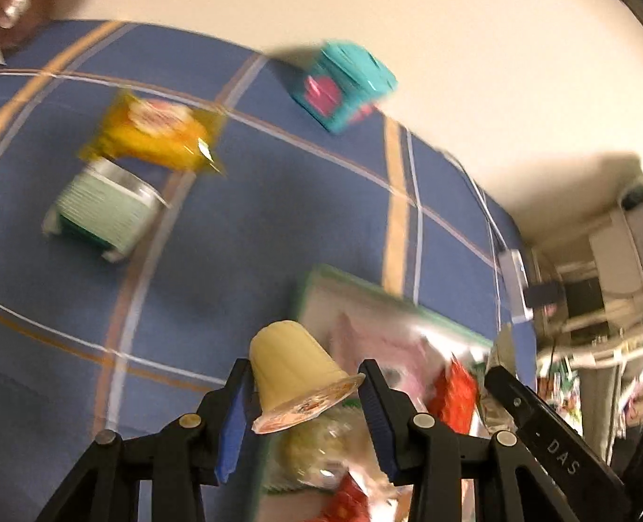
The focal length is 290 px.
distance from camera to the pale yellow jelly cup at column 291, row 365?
4.1 inches
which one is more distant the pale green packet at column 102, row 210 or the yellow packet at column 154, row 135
The yellow packet
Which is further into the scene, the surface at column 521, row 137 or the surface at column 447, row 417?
The surface at column 521, row 137
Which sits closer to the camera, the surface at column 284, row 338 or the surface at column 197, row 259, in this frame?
The surface at column 284, row 338
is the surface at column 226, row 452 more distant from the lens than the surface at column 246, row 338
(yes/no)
No
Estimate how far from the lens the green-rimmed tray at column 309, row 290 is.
7.9 inches
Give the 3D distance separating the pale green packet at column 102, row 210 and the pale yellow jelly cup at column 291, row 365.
5.9 inches
